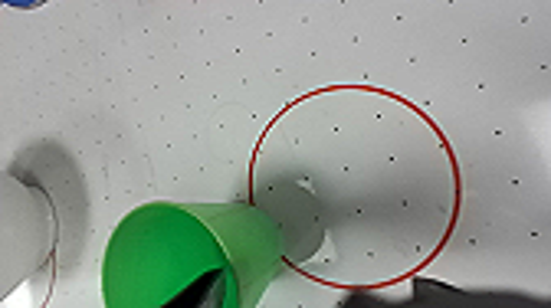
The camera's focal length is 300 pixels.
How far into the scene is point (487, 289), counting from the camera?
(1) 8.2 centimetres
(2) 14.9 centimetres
(2) 14.9 centimetres
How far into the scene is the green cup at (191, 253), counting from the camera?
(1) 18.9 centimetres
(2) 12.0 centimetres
(1) 18.9 centimetres
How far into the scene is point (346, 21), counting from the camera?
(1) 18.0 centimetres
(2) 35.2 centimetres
(1) 18.0 centimetres
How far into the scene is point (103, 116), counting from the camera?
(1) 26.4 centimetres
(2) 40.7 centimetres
(1) 26.4 centimetres
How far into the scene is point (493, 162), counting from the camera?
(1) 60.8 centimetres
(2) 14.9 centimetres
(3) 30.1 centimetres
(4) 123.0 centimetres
(2) 14.9 centimetres
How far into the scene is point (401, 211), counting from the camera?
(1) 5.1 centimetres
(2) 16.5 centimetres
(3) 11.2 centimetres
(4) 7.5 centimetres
(2) 16.5 centimetres
